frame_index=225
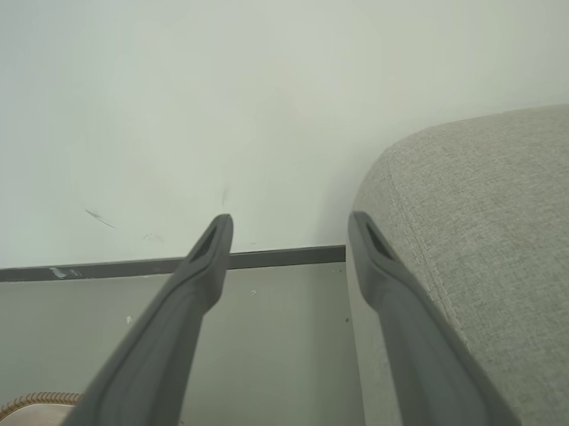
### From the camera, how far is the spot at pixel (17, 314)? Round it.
63 cm

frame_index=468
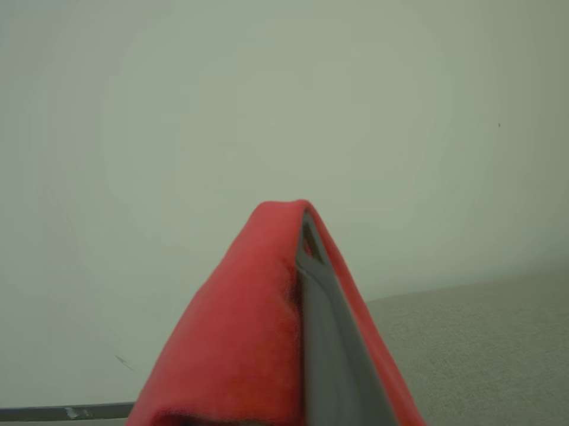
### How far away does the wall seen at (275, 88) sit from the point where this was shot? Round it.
50 cm

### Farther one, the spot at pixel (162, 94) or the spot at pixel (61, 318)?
the spot at pixel (61, 318)

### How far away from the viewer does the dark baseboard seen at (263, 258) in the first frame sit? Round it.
61 cm

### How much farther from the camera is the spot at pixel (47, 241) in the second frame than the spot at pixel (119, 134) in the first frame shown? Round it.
17 cm

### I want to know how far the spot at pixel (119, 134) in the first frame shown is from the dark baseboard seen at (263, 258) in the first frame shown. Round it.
34 cm

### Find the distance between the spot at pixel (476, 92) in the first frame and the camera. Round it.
37 cm

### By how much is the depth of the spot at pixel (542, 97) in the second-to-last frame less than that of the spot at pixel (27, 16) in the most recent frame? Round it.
11 cm

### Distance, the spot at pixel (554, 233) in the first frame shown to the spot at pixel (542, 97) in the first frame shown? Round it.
32 cm

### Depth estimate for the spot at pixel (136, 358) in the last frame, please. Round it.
69 cm

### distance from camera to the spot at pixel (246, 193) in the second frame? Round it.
55 cm

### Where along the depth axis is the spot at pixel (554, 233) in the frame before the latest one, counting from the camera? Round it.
15 cm

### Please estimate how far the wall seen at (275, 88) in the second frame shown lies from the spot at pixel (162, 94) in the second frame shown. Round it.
20 cm

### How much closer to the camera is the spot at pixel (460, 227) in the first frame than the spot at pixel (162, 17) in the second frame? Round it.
28 cm

